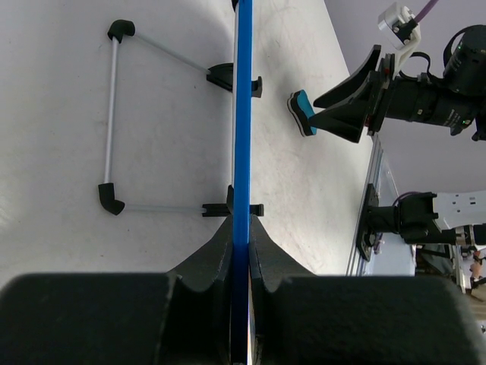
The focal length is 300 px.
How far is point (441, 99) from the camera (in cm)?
37.5
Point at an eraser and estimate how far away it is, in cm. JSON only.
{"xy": [302, 112], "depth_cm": 46.5}
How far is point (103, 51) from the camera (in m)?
0.236
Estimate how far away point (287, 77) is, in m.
0.469
